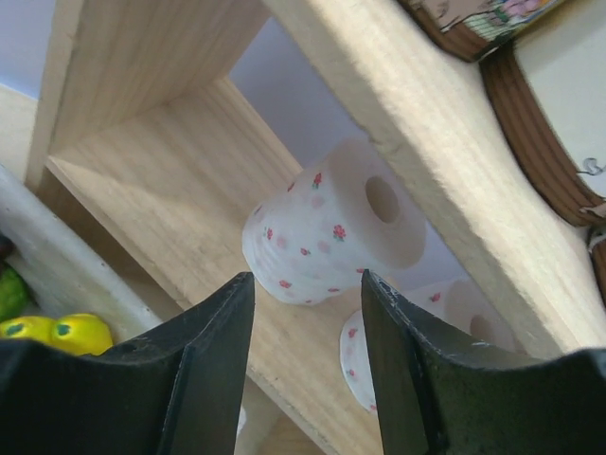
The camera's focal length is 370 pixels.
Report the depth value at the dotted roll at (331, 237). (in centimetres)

Maybe 25.8 centimetres.

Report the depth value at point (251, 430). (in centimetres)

Maybe 48.8 centimetres.

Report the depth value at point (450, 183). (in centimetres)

Maybe 13.2 centimetres.

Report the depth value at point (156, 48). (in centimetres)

Maybe 23.4 centimetres.

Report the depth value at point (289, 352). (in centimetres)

Maybe 31.6 centimetres.

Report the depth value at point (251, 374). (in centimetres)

Maybe 29.4 centimetres.

